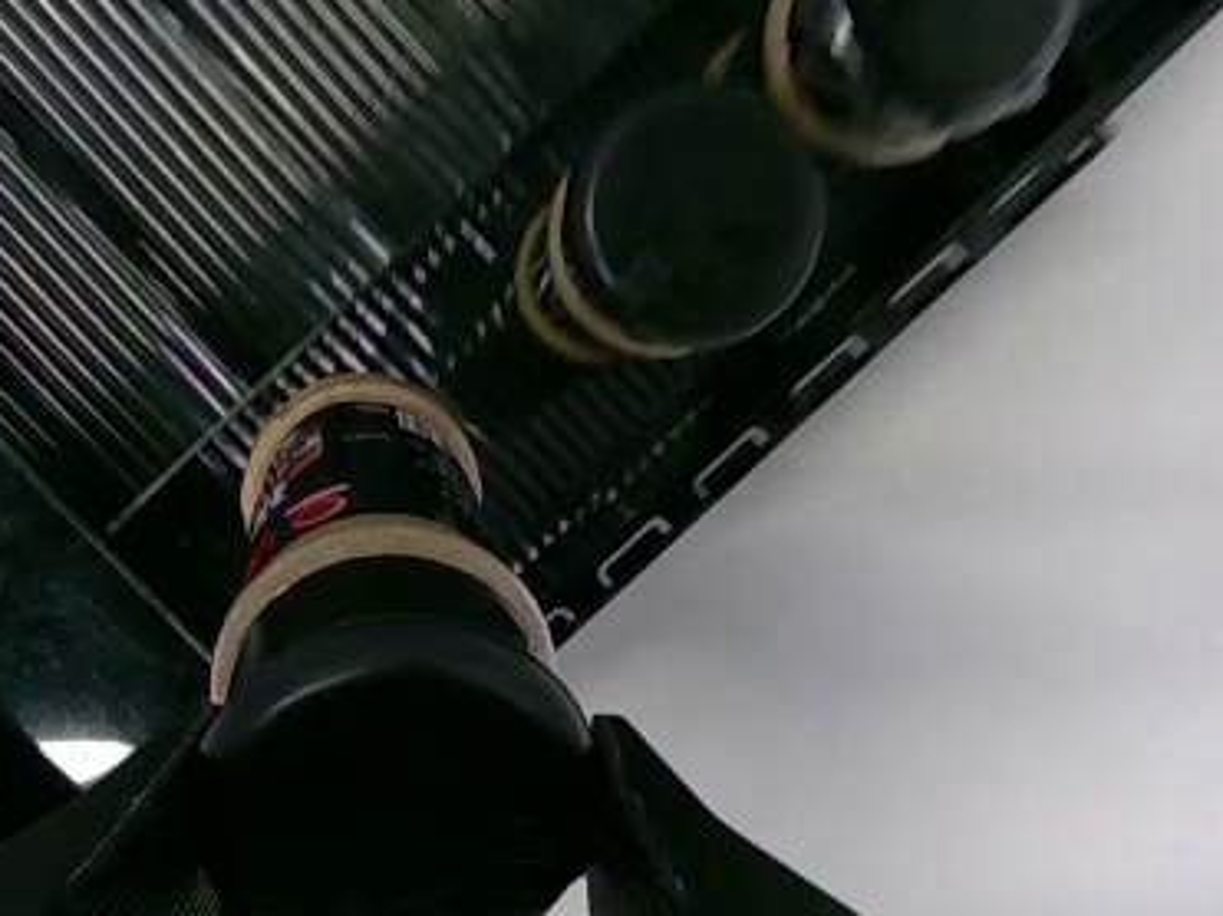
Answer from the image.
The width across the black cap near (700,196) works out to 3.9 centimeters.
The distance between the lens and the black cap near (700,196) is 19.5 centimeters.
